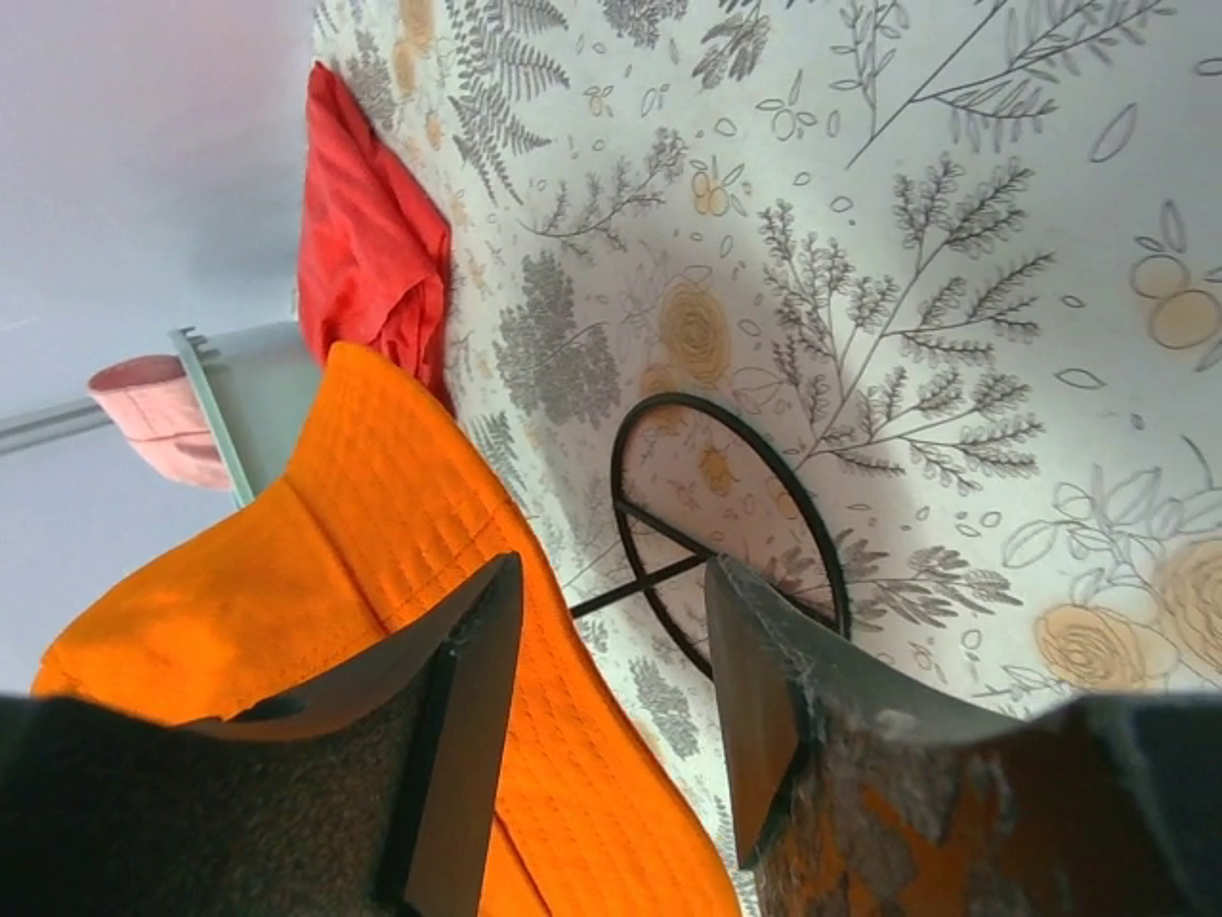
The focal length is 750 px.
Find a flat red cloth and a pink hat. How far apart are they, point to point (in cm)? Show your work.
Flat red cloth: at (371, 237), depth ≈ 44.4 cm
Pink hat: at (163, 409), depth ≈ 54.1 cm
Difference in the image plane ≈ 20.8 cm
Depth difference = 54.1 − 44.4 = 9.7 cm
Total distance = √(difference in the image plane² + depth difference²) = √(20.8² + 9.7²) = 23.0 cm
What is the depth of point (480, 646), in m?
0.107
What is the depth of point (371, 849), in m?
0.063
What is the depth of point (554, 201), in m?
0.325
